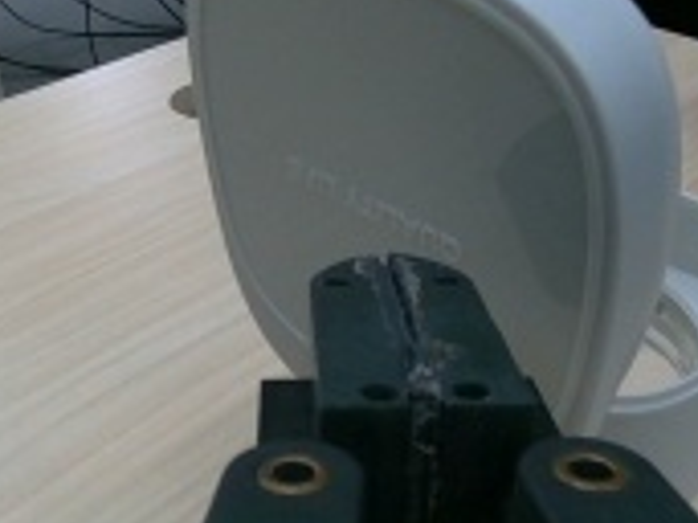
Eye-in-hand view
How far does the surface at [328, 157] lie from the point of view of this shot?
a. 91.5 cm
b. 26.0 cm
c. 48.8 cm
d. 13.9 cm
d. 13.9 cm
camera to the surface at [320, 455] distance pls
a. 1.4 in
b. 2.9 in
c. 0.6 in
b. 2.9 in
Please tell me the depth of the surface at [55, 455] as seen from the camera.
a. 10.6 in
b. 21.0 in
a. 10.6 in
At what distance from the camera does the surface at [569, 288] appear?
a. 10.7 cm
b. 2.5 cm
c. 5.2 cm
a. 10.7 cm
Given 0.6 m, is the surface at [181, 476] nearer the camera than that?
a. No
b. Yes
b. Yes
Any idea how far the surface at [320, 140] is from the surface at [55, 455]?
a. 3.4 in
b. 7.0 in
b. 7.0 in
